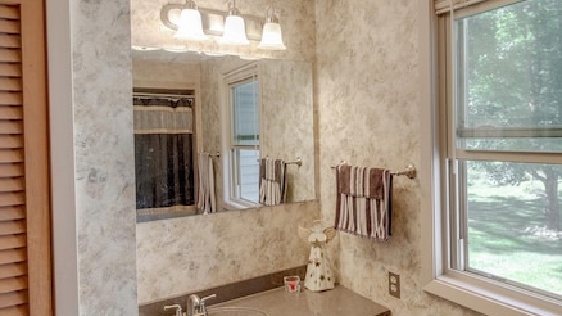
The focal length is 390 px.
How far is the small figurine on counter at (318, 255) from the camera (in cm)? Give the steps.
Opposite edges: (315, 220), (322, 291)
True size ≈ 38.6 cm
Size in the image = √((322 - 315)² + (291 - 220)²) = 71 px
Depth = focal length · true size / size in the image = 390 · 38.6 / 71 = 212.0 cm
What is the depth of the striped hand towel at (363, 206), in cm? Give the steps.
Opposite edges: (364, 166), (364, 237)
True size ≈ 33.6 cm
Size in the image = 237 - 166 = 71 px
Depth = focal length · true size / size in the image = 390 · 33.6 / 71 = 184.6 cm
